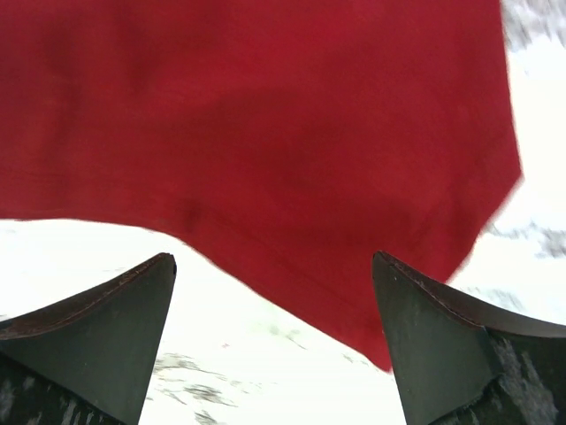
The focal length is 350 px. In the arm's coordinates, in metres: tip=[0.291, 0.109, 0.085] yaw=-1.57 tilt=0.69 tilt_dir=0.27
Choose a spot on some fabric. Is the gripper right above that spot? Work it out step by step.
Fabric: at (302, 137)
Spot straight below the gripper: (298, 224)
Offset right in the image ≈ 0.002 m
Offset up in the image ≈ 0.052 m
Image right, in the arm's axes = (cos(yaw), sin(yaw)) = (cos(-1.57), sin(-1.57)) = (0.001, -1.000)
Image up, in the arm's axes = (-sin(yaw), cos(yaw)) = (1.000, 0.001)
Move = offset right × image right + offset up × image up = 0.002 × (0.001, -1.000) + 0.052 × (1.000, 0.001) = (0.052, -0.002) m
Target = tip + move = (0.291, 0.109) + (0.052, -0.002) = (0.343, 0.107) m
Distance to move = √(0.052² + (-0.002)²) = 0.052 m
Lined up (within 0.02 m)? 0.052 ≥ 0.02, so no
